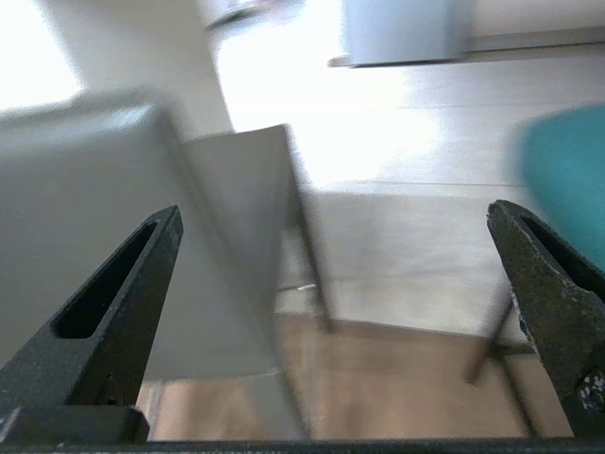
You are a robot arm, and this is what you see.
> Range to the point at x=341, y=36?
2158mm
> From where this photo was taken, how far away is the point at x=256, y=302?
346mm
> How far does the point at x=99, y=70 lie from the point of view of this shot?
887mm
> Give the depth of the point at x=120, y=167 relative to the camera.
215mm
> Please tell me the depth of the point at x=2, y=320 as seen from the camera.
289mm
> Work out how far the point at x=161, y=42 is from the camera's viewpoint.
1083mm
